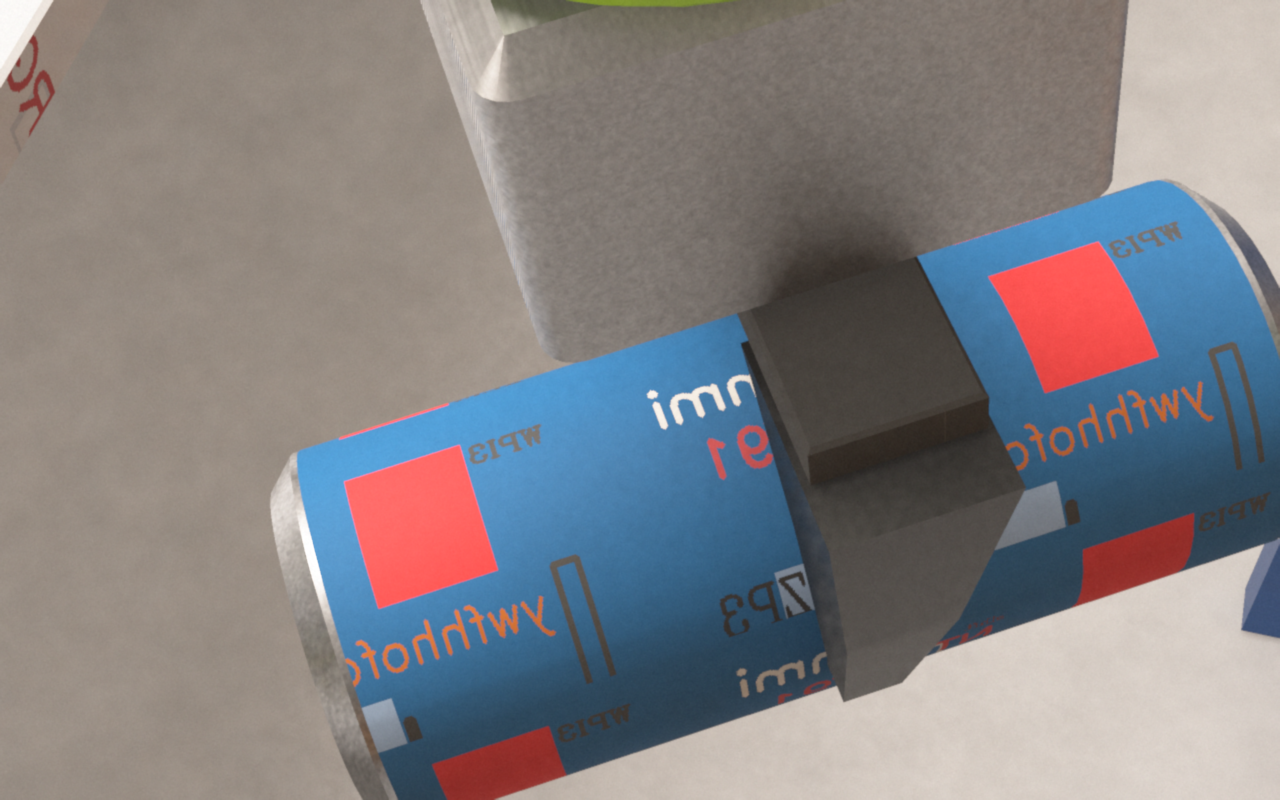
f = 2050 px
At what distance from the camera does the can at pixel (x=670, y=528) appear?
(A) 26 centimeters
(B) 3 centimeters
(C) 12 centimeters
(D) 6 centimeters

A

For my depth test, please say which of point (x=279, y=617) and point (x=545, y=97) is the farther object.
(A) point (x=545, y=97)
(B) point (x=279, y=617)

B

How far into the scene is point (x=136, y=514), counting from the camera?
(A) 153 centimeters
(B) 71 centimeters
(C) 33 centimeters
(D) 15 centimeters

A

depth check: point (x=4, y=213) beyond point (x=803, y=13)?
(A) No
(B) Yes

B

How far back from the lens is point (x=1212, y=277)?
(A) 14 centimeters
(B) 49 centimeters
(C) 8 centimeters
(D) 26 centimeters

D

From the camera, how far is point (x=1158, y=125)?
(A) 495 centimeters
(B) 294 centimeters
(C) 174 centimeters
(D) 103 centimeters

C

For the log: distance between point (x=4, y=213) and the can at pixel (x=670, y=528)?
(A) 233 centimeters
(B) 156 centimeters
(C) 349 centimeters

B

